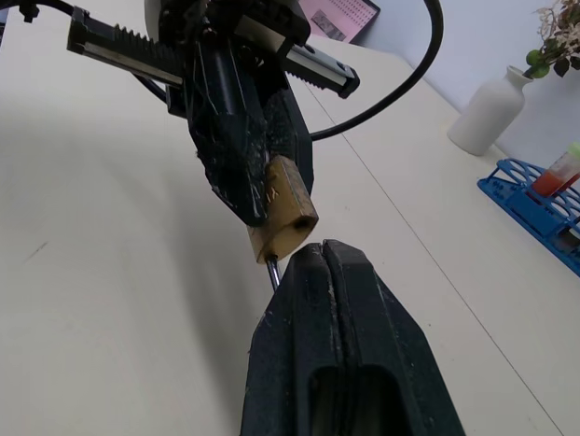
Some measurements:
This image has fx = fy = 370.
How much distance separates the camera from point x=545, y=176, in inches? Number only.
19.9
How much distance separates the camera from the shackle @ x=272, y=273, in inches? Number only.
4.2
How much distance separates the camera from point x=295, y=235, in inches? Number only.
4.0
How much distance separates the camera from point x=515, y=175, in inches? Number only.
22.2
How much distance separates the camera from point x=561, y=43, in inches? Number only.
21.0
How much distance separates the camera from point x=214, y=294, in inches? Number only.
9.6
